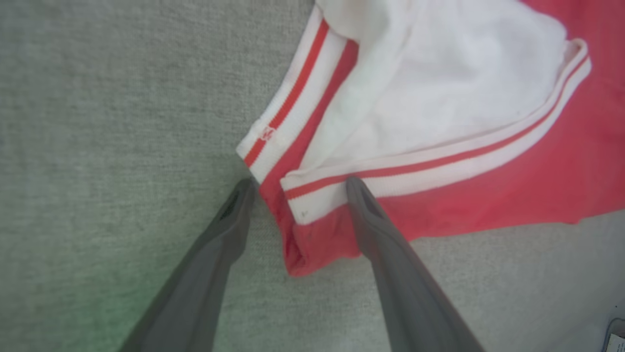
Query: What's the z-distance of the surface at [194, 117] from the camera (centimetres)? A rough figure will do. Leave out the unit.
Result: 8
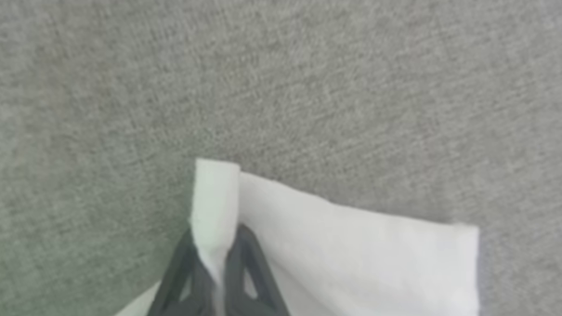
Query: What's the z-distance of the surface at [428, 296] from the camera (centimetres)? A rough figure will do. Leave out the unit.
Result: 10
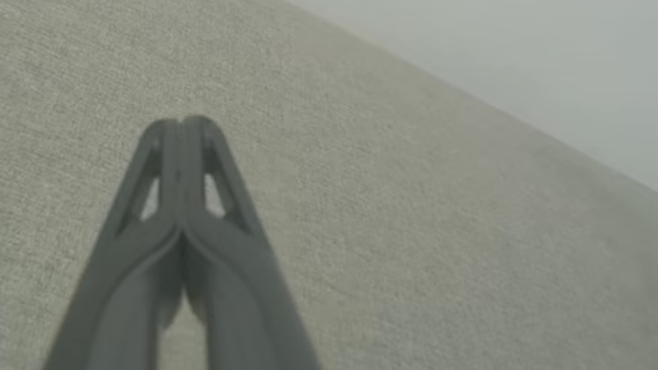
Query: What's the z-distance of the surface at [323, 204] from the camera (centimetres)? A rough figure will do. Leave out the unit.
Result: 31
